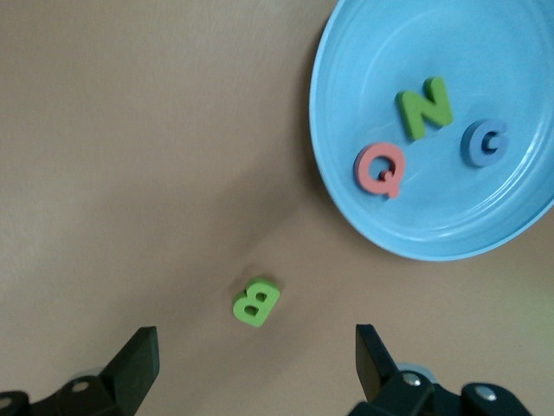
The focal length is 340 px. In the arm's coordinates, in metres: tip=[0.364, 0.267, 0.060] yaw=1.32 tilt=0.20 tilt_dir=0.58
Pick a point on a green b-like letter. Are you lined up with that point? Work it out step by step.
Green b-like letter: at (253, 305)
Spot straight below the gripper: (247, 272)
Offset right in the picture ≈ 0.003 m
Offset up in the picture ≈ -0.021 m
Picture right, in the arm's axes = (cos(yaw), sin(yaw)) = (cos(1.32), sin(1.32)) = (0.248, 0.969)
Picture up, in the arm's axes = (-sin(yaw), cos(yaw)) = (-0.969, 0.248)
Move = offset right × picture right + offset up × picture up = 0.003 × (0.248, 0.969) + (-0.021) × (-0.969, 0.248) = (0.021, -0.002) m
Goal = tip + move = (0.364, 0.267) + (0.021, -0.002) = (0.385, 0.265) m
Distance to move = √(0.021² + (-0.002)²) = 0.021 m
Lined up (within 0.02 m)? 0.021 ≥ 0.02, so no
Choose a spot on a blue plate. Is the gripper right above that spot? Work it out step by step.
Blue plate: at (456, 210)
Spot straight below the gripper: (247, 272)
Offset right in the picture ≈ 0.151 m
Offset up in the picture ≈ 0.038 m
Picture right, in the arm's axes = (cos(yaw), sin(yaw)) = (cos(1.32), sin(1.32)) = (0.248, 0.969)
Picture up, in the arm's axes = (-sin(yaw), cos(yaw)) = (-0.969, 0.248)
Move = offset right × picture right + offset up × picture up = 0.151 × (0.248, 0.969) + 0.038 × (-0.969, 0.248) = (0.001, 0.156) m
Goal = tip + move = (0.364, 0.267) + (0.001, 0.156) = (0.365, 0.423) m
Distance to move = √(0.001² + 0.156²) = 0.156 m
Lined up (within 0.02 m)? 0.156 ≥ 0.02, so no
